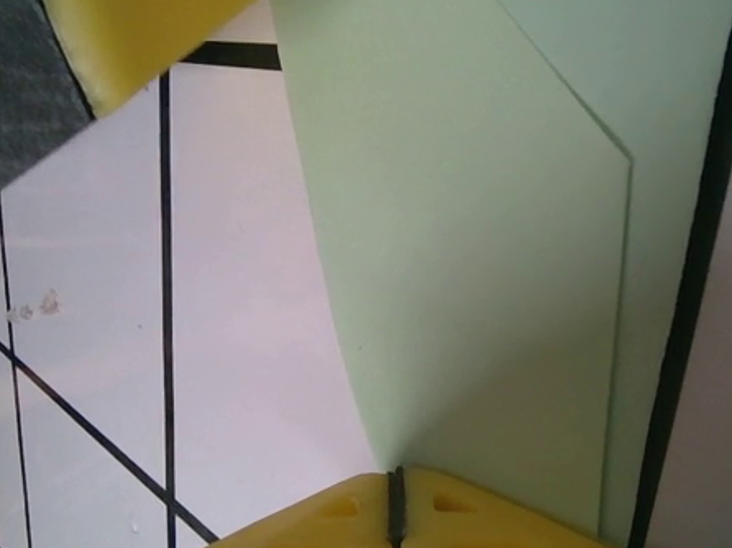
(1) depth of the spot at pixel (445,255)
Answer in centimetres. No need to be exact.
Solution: 8 cm
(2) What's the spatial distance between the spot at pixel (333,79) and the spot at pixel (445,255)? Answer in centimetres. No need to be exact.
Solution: 3 cm
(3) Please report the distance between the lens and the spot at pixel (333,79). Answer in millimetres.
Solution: 93 mm
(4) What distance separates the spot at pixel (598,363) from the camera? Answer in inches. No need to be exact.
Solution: 3 in
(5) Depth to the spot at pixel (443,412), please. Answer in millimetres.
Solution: 90 mm
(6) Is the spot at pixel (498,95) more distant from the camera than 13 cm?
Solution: nope
